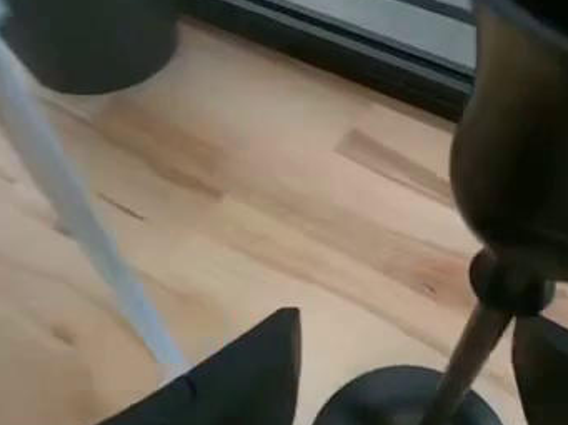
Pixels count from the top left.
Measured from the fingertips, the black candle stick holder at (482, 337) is 3 cm away.
